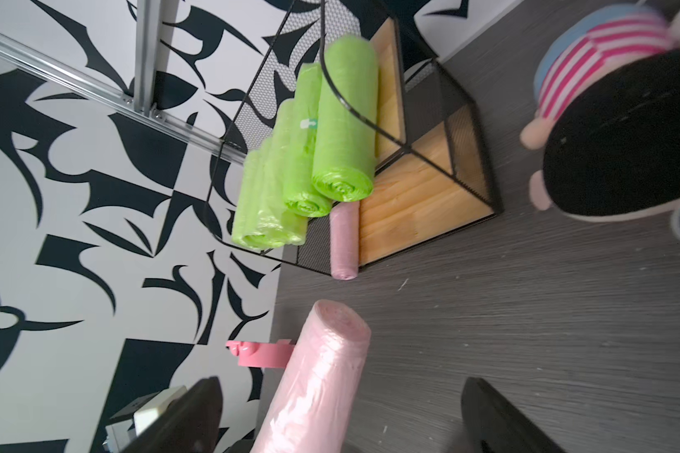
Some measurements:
To point right at the white-and-green tag at x=308, y=122, I need to shift 38 millimeters to the left and 58 millimeters up.
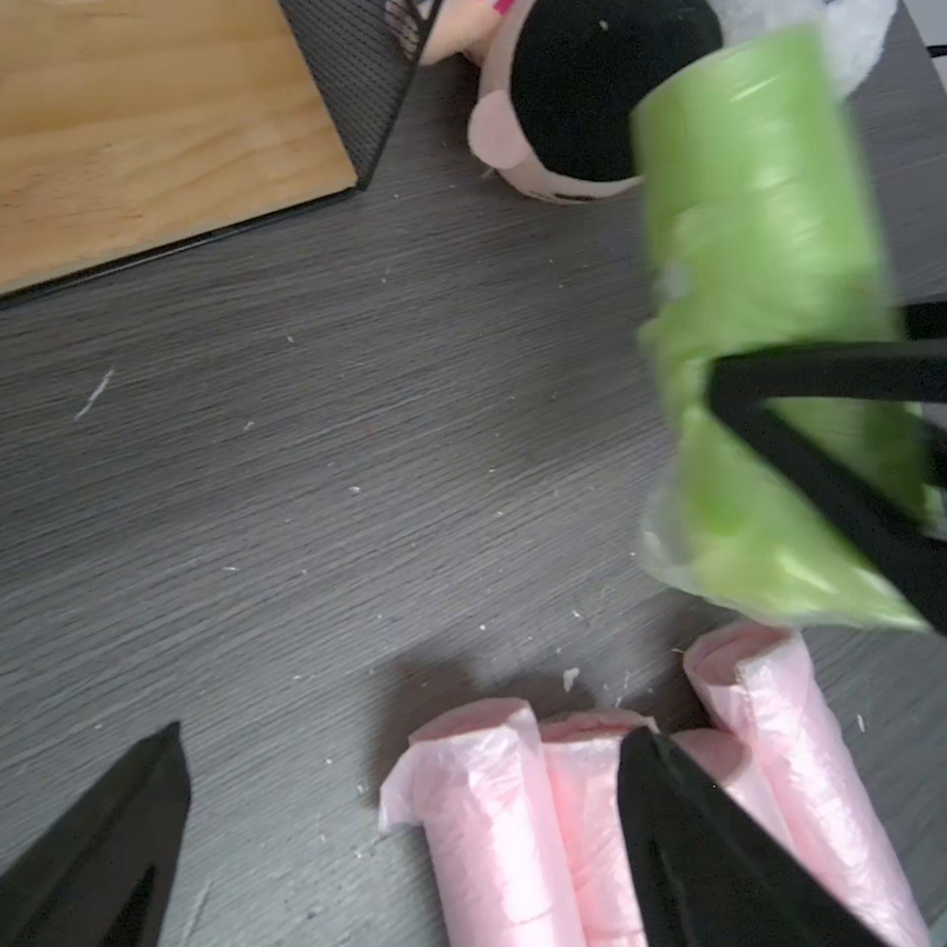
To point right at the pink rolls at x=499, y=841, I need to shift 38 millimeters to the right and 122 millimeters down.
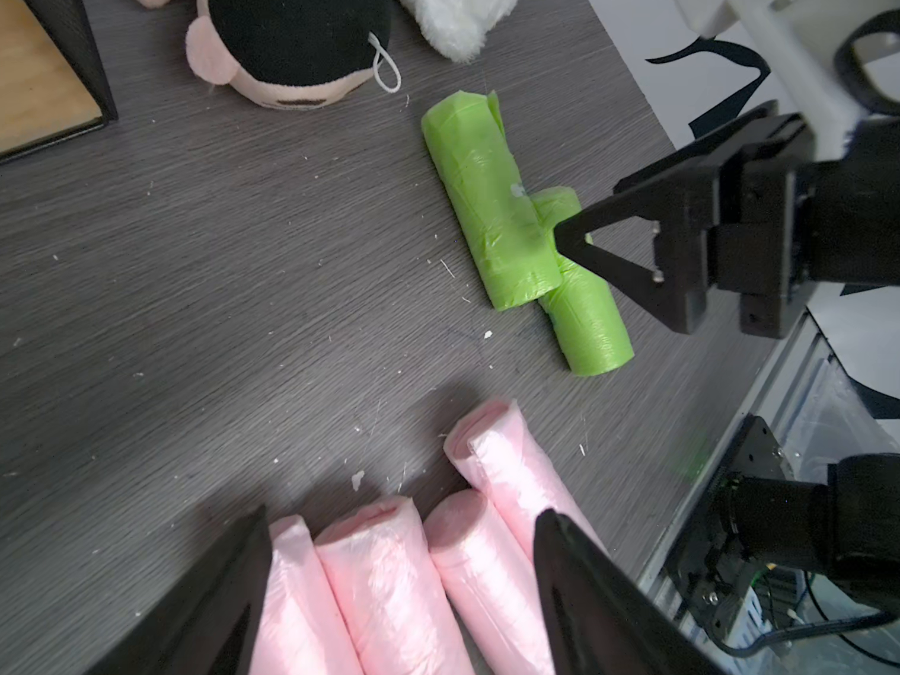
To point right at the grouped pink rolls at x=388, y=587, I need to shift 3 millimeters to the left and 106 millimeters down.
